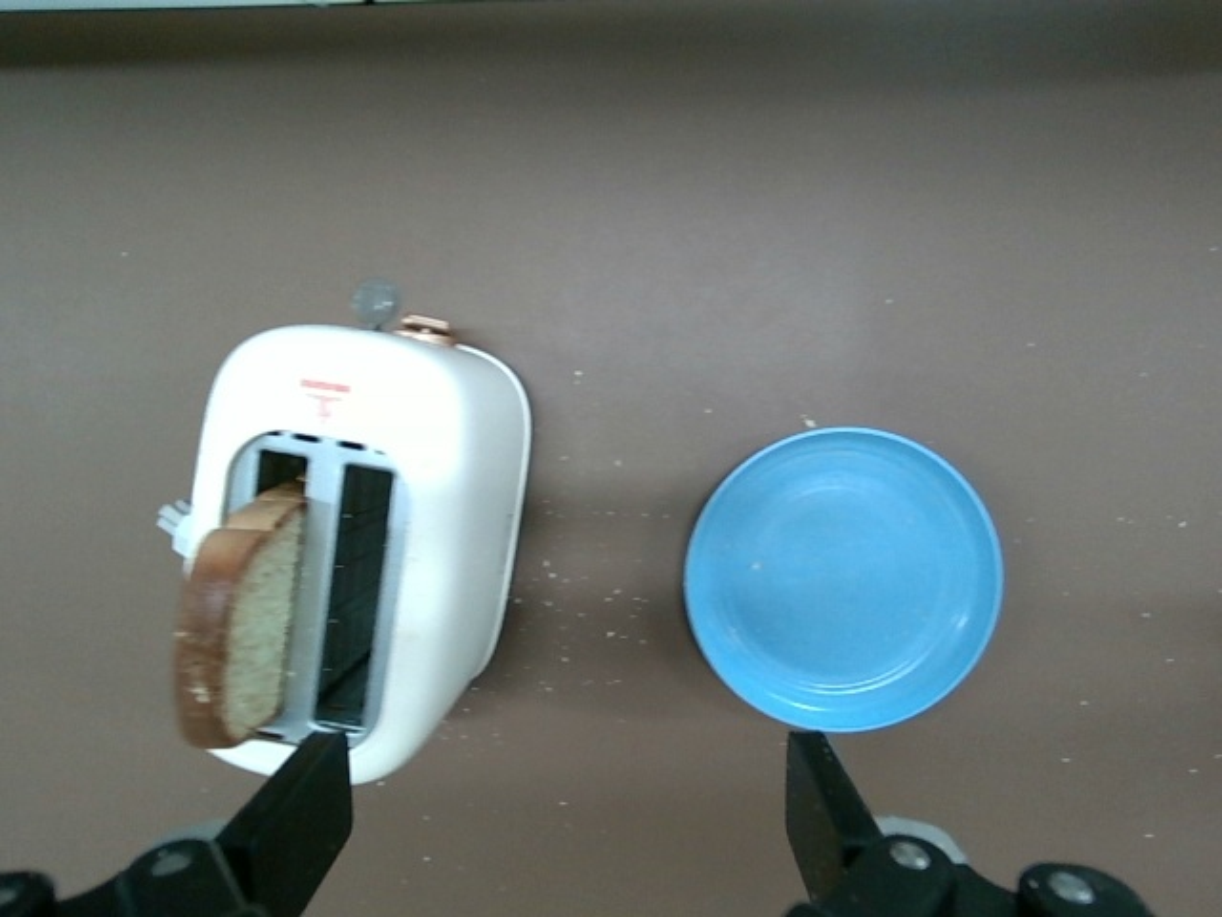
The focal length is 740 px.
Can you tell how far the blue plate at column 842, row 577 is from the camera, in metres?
roughly 0.488 metres

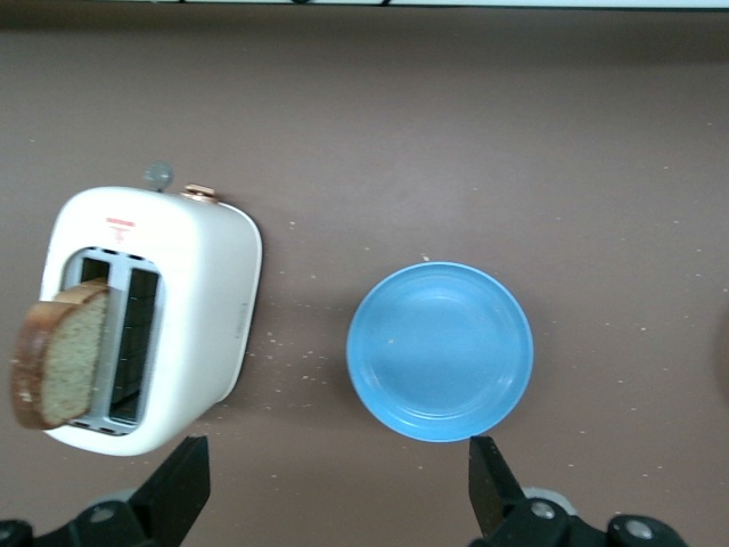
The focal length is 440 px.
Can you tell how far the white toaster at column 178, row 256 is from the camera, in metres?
roughly 0.344 metres

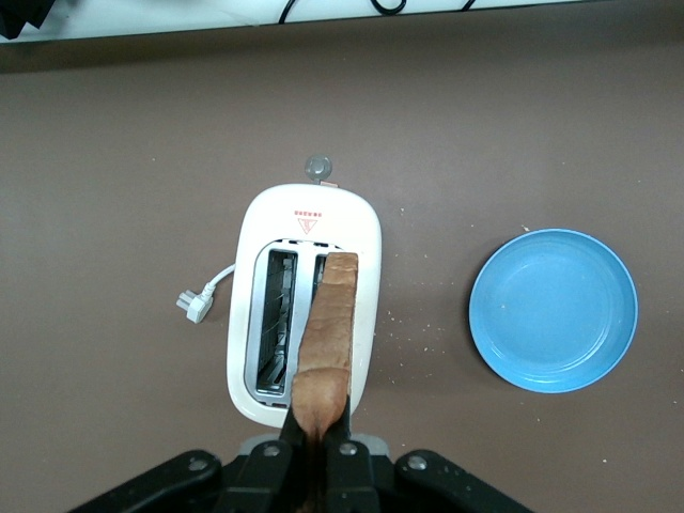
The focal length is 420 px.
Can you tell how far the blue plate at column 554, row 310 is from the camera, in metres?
roughly 0.508 metres

